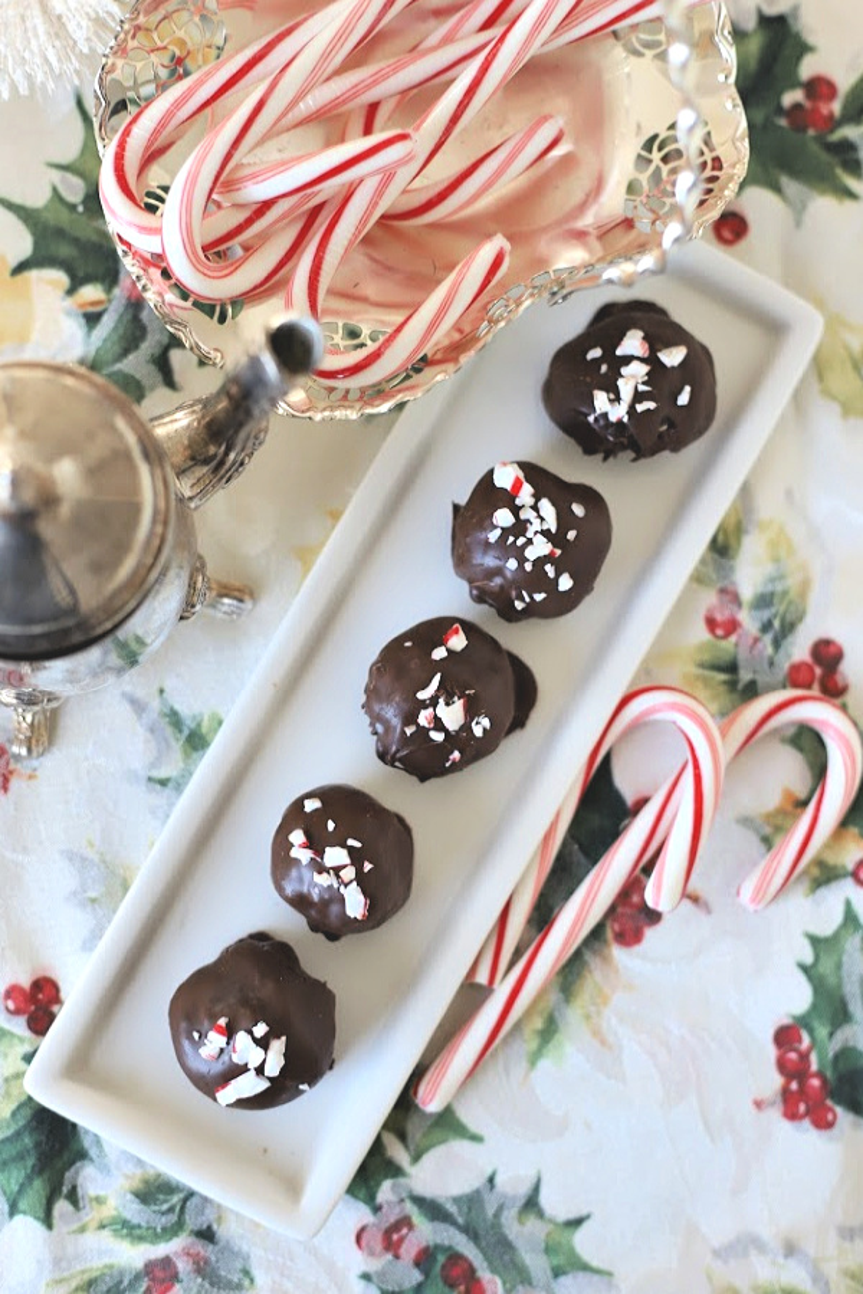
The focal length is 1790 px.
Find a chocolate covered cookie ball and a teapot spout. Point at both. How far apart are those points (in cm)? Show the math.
Chocolate covered cookie ball: at (632, 383), depth ~ 45.6 cm
Teapot spout: at (236, 410), depth ~ 36.1 cm
Offset across the image ~ 9.3 cm
Depth offset = 45.6 - 36.1 = 9.5 cm
Distance = sqrt(offset across the image**2 + depth offset**2) = sqrt(9.3**2 + 9.5**2) = 13.3 cm
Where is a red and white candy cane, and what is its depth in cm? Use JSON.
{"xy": [591, 900], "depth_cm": 46.6}
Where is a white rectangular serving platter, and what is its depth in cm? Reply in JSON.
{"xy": [335, 742], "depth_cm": 46.7}
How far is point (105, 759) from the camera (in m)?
0.474
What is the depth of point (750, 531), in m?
0.493
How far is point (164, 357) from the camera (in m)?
0.480
